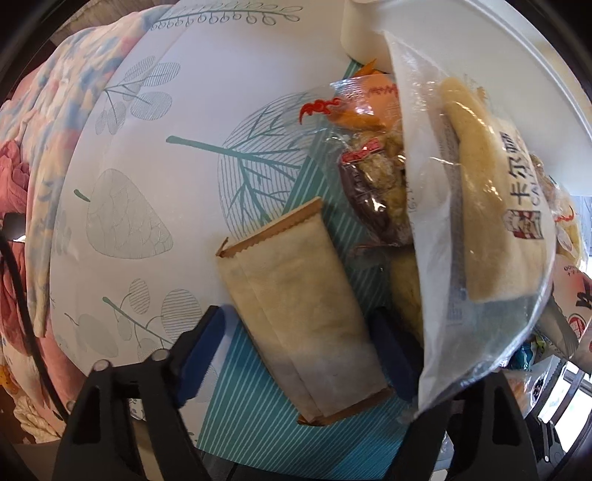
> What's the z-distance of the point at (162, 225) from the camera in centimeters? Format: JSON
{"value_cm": 10.3}
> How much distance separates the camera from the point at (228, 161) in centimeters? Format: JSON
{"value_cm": 10.3}
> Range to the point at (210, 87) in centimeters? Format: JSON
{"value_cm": 9.8}
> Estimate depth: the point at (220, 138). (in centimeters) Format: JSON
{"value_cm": 10.1}
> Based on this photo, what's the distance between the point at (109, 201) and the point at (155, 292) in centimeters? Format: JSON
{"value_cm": 6.3}
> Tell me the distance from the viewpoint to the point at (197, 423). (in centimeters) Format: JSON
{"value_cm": 10.7}
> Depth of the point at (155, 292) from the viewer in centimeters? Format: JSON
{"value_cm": 10.5}
